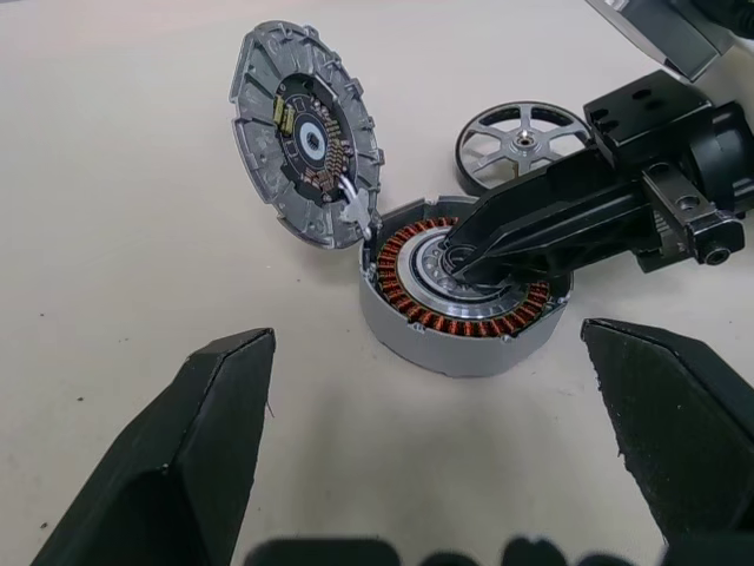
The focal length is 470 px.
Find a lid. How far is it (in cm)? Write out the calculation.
Position in the image: (312, 156)
Edge pixels: (268, 23), (343, 246)
Size in pixels = √((343 − 268)² + (246 − 23)²) = 235 px
Actual size ≈ 8.0 cm
Distance = focal length × actual size ÷ size in pixels = 470 × 8.0 ÷ 235 = 16.0 cm
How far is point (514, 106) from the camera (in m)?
0.262
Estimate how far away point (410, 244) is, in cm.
19.5
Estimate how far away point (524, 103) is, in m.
0.261
